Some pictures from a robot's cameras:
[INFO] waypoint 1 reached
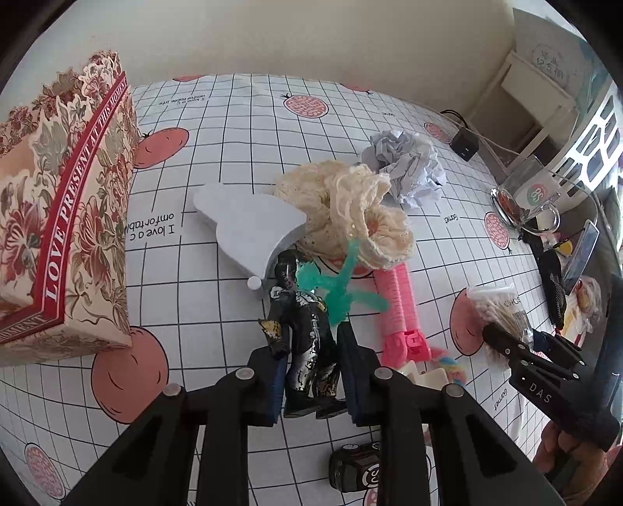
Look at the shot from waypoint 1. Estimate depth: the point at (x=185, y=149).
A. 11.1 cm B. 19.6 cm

B. 19.6 cm

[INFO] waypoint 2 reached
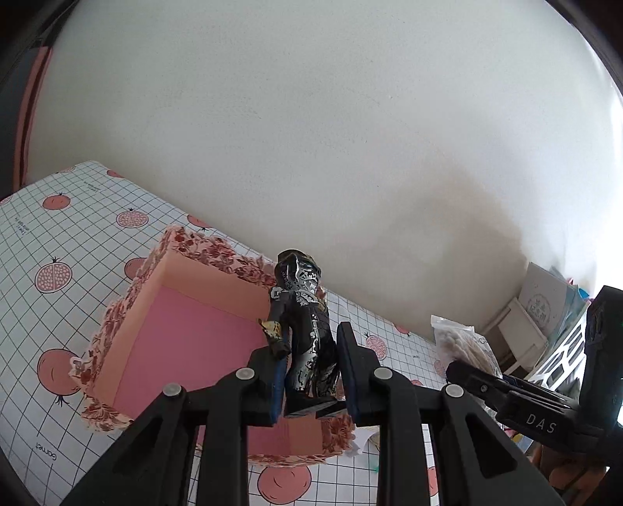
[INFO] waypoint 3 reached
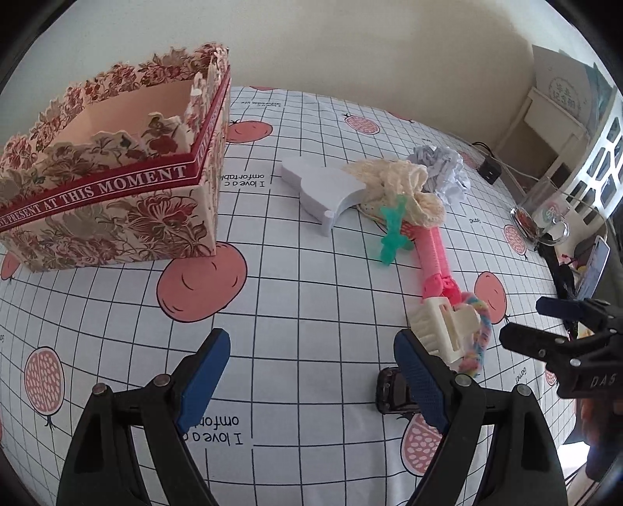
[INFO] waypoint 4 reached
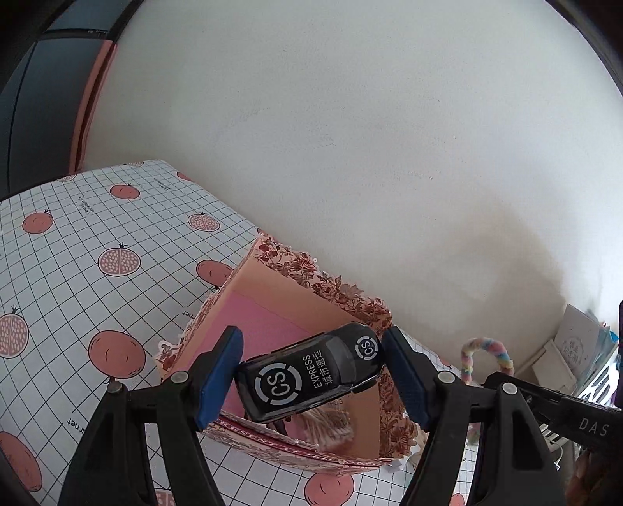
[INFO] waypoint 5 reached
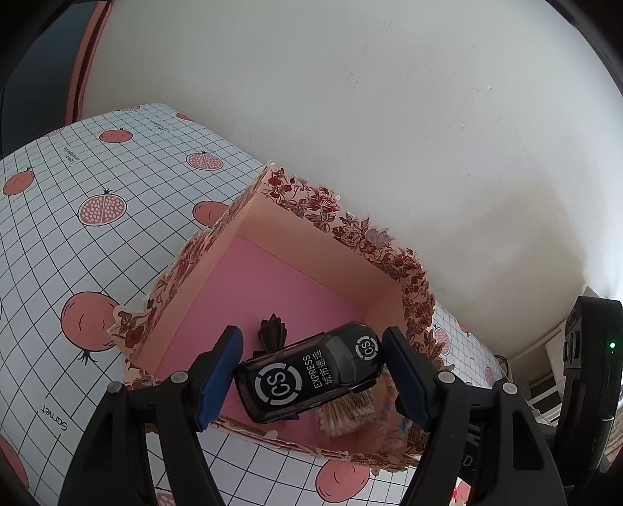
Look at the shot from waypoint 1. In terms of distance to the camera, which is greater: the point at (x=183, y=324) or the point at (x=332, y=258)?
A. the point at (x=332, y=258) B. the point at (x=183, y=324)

A. the point at (x=332, y=258)

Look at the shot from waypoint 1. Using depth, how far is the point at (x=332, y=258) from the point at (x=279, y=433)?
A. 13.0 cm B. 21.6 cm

A. 13.0 cm

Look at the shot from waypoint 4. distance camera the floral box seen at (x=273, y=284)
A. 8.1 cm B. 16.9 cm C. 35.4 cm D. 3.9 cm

C. 35.4 cm

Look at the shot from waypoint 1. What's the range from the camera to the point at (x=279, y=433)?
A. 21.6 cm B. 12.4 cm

B. 12.4 cm

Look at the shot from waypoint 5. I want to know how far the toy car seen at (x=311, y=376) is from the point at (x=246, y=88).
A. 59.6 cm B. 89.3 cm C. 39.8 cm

A. 59.6 cm

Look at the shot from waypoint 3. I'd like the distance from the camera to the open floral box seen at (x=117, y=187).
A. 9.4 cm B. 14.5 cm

A. 9.4 cm

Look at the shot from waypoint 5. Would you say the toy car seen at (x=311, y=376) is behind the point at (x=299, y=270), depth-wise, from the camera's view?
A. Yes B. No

B. No

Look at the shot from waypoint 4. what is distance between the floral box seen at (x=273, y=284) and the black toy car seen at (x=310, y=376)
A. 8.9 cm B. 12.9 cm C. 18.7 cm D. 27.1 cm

D. 27.1 cm

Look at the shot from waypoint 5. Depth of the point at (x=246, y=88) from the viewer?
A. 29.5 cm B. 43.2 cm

B. 43.2 cm

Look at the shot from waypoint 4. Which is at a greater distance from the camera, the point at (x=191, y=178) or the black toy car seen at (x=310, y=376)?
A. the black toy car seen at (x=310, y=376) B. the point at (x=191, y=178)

B. the point at (x=191, y=178)

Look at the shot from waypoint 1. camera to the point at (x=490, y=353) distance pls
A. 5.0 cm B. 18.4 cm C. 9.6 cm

B. 18.4 cm

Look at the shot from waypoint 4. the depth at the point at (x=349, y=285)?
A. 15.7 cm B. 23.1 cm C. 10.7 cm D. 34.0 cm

D. 34.0 cm

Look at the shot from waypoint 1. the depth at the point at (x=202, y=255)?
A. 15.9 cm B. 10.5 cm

A. 15.9 cm

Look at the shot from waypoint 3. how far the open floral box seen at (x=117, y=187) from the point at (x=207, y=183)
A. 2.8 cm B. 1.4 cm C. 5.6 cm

C. 5.6 cm

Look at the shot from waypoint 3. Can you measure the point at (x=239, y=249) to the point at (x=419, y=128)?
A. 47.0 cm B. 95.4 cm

A. 47.0 cm

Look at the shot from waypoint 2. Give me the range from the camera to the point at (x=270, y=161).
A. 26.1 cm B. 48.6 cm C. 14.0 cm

B. 48.6 cm

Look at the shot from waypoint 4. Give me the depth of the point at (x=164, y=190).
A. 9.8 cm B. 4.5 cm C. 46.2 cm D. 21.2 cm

C. 46.2 cm

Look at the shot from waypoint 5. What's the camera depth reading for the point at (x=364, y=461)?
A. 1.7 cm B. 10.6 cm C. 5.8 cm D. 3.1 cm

B. 10.6 cm

